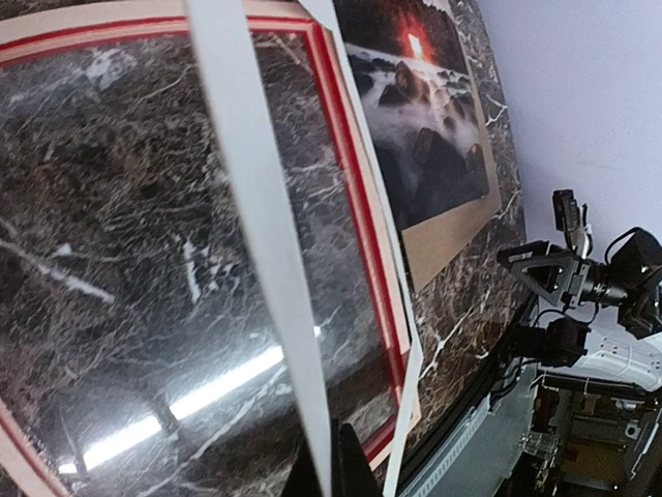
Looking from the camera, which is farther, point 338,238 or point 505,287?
point 505,287

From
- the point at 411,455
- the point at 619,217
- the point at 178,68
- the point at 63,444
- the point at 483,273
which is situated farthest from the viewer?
the point at 619,217

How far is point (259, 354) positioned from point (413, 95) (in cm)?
31.8

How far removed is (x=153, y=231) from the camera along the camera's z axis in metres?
0.198

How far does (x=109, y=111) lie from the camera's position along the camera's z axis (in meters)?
0.174

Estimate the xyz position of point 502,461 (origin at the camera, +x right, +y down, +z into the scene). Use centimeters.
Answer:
(44.2, 51.7, 68.7)

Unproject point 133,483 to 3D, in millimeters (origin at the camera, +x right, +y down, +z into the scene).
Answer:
(-126, 156, 180)

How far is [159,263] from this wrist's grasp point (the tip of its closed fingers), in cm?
15.5

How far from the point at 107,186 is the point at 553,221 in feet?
2.707

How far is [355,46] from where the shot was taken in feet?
0.998

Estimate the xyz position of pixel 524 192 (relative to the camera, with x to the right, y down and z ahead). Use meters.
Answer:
(0.464, -0.133, 0.716)

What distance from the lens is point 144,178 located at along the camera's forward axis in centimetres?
19.3

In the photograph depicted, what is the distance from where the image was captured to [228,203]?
0.232 m

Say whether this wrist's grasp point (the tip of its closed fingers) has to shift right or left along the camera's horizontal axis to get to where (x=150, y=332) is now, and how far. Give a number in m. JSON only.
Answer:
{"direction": "left", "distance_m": 0.108}

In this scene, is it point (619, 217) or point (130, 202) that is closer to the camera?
point (130, 202)

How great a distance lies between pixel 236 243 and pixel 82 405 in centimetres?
14.8

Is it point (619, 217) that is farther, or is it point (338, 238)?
point (619, 217)

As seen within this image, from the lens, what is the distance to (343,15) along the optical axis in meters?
0.294

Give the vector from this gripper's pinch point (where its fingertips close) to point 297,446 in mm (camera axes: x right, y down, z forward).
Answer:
(-23, 112, 177)

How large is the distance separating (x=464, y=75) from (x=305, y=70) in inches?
12.83

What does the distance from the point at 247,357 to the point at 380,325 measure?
145 mm

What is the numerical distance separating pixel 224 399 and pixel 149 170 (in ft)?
0.530

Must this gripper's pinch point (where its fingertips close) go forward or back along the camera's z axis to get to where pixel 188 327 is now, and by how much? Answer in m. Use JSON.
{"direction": "forward", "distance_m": 0.121}

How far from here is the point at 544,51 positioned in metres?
0.572

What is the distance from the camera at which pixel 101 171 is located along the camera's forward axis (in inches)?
6.88

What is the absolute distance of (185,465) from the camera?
20.7 cm

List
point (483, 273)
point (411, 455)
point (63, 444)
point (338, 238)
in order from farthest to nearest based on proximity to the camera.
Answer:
point (483, 273)
point (411, 455)
point (338, 238)
point (63, 444)
